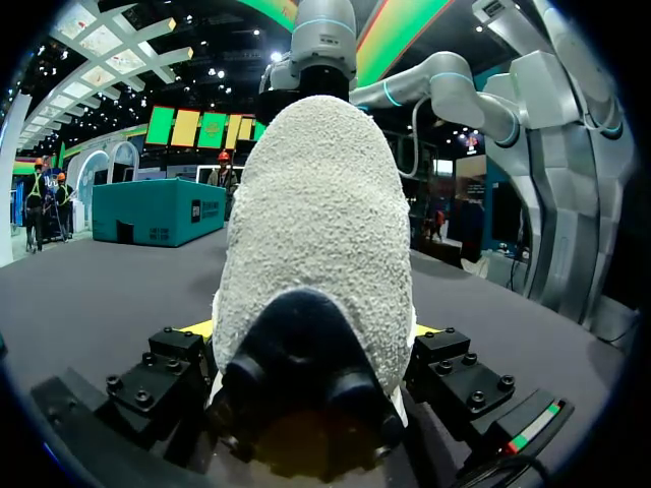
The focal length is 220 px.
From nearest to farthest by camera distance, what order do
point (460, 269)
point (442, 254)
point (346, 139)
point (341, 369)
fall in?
point (341, 369), point (346, 139), point (460, 269), point (442, 254)

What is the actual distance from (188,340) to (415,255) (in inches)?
21.91

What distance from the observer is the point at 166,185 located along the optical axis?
34.4cm

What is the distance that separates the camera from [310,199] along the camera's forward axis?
6.5cm

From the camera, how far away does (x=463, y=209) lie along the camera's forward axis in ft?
11.203

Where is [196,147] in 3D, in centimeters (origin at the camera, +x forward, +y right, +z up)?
(439.1, -304.6, 239.6)

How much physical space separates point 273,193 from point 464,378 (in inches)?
3.51

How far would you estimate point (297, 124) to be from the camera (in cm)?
7.3

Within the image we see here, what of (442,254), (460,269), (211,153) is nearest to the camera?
(460,269)

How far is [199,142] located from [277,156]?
5791mm

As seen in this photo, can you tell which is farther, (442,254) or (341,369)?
(442,254)

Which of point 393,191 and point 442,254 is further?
point 442,254

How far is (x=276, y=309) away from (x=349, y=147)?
0.060m

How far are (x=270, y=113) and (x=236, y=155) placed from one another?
8.230 feet

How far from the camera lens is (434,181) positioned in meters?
2.539

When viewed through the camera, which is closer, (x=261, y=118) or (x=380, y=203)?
(x=380, y=203)

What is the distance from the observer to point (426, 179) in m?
2.515

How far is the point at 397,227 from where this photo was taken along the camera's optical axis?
67mm

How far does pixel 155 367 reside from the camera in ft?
0.157

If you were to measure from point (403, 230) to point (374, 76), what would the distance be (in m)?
5.481

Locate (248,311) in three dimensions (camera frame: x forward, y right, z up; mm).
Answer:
(59, -20, -20)

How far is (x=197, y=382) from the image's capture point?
0.060m

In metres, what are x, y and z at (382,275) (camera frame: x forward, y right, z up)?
(0.061, 0.019, -0.009)
